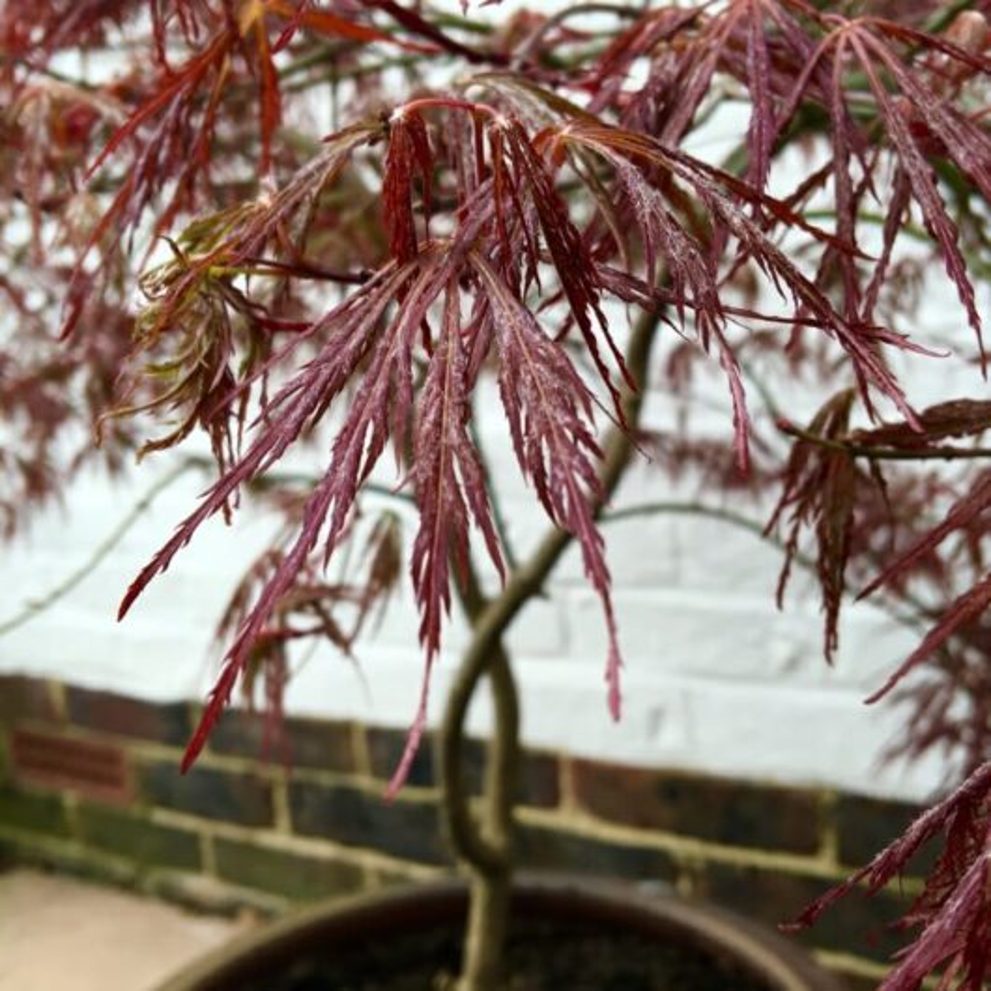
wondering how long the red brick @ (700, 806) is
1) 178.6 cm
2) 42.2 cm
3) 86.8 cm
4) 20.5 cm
4
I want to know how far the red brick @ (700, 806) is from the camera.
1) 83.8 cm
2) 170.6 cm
2
